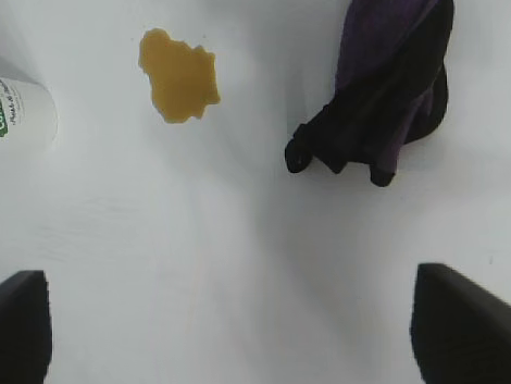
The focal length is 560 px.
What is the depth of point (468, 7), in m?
0.264
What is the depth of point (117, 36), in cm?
39.2
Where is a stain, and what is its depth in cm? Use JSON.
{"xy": [179, 71], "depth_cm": 36.3}
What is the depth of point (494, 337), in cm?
8.9
